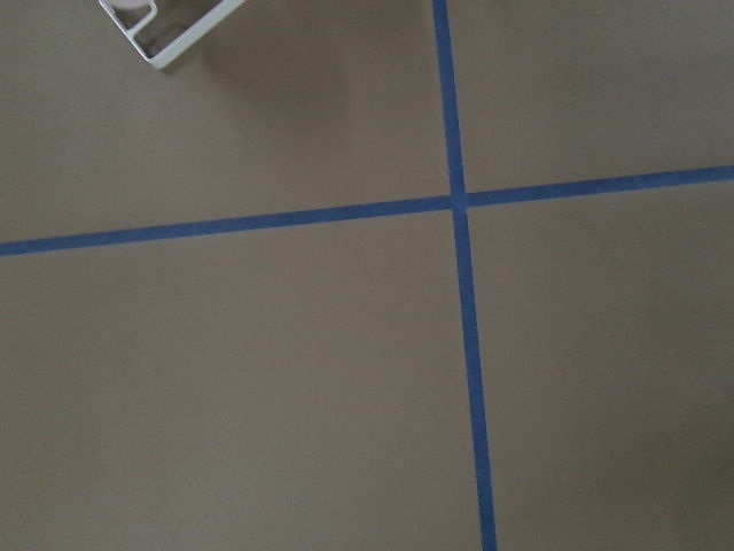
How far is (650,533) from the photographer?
0.36 meters

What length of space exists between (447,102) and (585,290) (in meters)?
0.16

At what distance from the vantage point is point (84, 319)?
382mm

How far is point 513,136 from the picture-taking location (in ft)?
1.20

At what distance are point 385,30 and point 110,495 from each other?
382 mm

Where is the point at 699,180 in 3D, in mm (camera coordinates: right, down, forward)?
(223, -66, 358)

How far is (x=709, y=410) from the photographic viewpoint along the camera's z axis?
0.36 m

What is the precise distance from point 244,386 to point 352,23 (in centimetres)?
26.3

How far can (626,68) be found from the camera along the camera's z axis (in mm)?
360

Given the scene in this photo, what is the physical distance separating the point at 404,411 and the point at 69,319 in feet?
0.81

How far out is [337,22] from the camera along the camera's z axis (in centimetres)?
36.9

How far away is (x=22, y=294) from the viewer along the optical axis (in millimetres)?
384

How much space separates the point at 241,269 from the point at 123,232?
89mm

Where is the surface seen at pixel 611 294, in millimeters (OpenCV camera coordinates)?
(166, 11, 362)

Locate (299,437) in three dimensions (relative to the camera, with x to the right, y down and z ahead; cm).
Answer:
(-4.7, 11.2, 37.4)

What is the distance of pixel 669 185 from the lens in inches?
14.14

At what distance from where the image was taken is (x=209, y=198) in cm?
37.6

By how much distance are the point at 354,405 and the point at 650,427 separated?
20.2 cm
